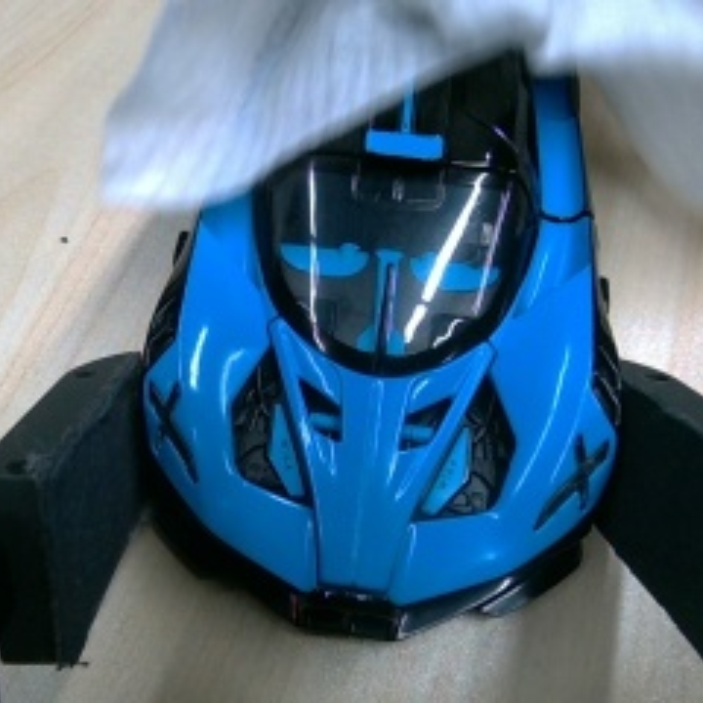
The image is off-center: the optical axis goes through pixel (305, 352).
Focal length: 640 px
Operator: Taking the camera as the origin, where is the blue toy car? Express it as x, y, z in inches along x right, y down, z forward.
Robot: [0.4, 0.1, 3.2]
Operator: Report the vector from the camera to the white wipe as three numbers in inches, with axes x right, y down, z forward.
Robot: [-0.2, -1.6, 3.6]
